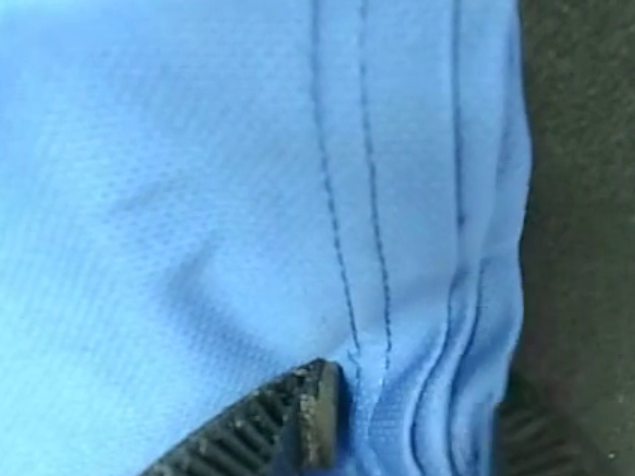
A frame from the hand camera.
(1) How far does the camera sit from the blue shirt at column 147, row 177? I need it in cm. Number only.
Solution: 10.9
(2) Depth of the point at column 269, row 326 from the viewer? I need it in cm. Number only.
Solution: 11.7
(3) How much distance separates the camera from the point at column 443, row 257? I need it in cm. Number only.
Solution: 10.8
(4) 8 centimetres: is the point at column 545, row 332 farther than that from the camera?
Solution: Yes.
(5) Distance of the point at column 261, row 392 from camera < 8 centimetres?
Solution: No.
